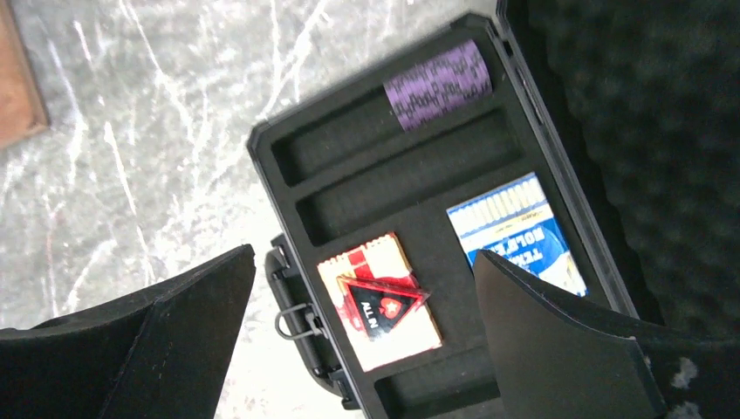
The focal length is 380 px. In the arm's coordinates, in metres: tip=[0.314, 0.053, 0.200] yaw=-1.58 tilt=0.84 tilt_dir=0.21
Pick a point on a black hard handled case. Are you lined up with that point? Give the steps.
Black hard handled case: at (327, 148)
Spot straight below the gripper: (413, 222)
Error right in the picture ≈ -0.075 m
Error up in the picture ≈ 0.057 m
Picture right, in the arm's axes = (cos(yaw), sin(yaw)) = (cos(-1.58), sin(-1.58)) = (-0.009, -1.000)
Picture up, in the arm's axes = (-sin(yaw), cos(yaw)) = (1.000, -0.009)
Move = error right × picture right + error up × picture up = -0.075 × (-0.009, -1.000) + 0.057 × (1.000, -0.009) = (0.058, 0.074) m
New position = tip + move = (0.314, 0.053) + (0.058, 0.074) = (0.372, 0.127) m
Length of the move = √(0.058² + 0.074²) = 0.094 m
Lined up (within 0.02 m)? 0.094 ≥ 0.02, so no
